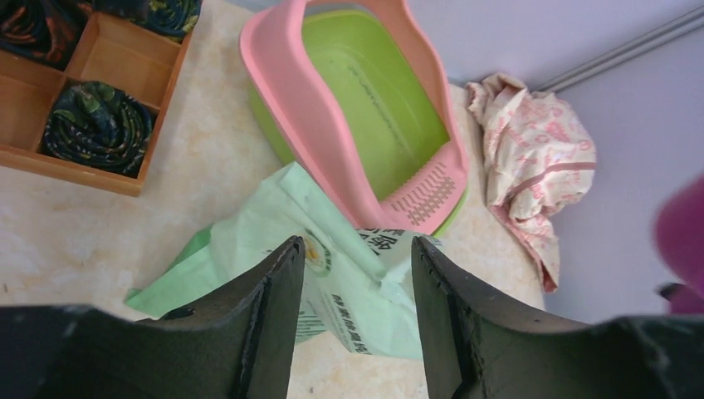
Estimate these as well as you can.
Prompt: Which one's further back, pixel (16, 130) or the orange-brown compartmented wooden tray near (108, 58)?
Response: the orange-brown compartmented wooden tray near (108, 58)

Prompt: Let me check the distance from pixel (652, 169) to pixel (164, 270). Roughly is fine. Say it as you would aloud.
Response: eighty-nine centimetres

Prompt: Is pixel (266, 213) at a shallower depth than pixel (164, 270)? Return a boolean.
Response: true

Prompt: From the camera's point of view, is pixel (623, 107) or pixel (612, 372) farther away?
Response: pixel (623, 107)

